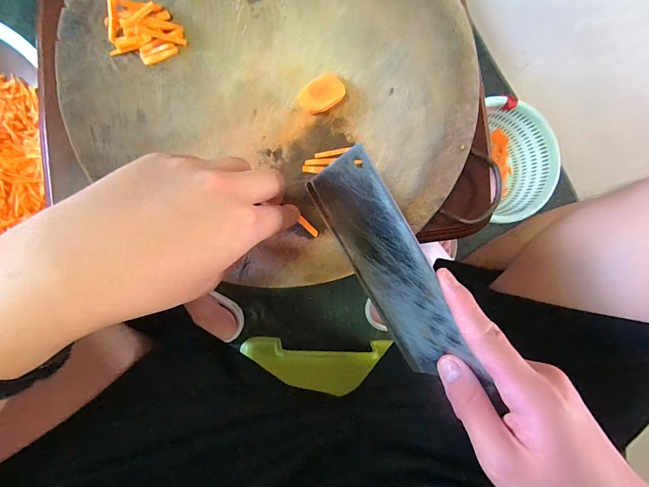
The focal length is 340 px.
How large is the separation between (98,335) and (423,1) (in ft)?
1.351

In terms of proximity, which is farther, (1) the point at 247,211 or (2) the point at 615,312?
(2) the point at 615,312

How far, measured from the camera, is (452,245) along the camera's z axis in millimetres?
776

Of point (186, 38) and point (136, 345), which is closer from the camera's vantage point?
point (186, 38)

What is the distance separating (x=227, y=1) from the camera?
0.284 meters

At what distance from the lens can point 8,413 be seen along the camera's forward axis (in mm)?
231

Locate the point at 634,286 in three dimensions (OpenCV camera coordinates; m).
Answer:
(0.278, 0.039, 0.307)

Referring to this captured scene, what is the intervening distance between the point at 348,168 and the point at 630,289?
28.6 cm

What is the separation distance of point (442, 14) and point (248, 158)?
8.36 inches

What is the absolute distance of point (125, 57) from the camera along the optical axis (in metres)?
0.272

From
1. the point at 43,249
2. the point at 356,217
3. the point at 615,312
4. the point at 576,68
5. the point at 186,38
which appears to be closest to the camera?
the point at 43,249

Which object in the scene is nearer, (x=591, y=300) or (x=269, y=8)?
(x=269, y=8)

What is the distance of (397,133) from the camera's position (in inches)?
11.75

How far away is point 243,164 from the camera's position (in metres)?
0.226

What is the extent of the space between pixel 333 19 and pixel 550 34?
3.439 feet

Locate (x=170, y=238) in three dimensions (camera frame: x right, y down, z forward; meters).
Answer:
(-0.076, -0.002, 0.169)

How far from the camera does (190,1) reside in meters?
0.281

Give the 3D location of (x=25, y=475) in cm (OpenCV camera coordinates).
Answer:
(-19.7, 15.2, 22.5)

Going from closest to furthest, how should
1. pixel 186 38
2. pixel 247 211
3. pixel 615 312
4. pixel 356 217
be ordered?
pixel 247 211 → pixel 356 217 → pixel 186 38 → pixel 615 312

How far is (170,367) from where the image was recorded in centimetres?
34.2

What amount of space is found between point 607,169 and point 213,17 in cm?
114.7

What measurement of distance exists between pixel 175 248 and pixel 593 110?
124.7 cm

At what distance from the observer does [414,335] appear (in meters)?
0.264
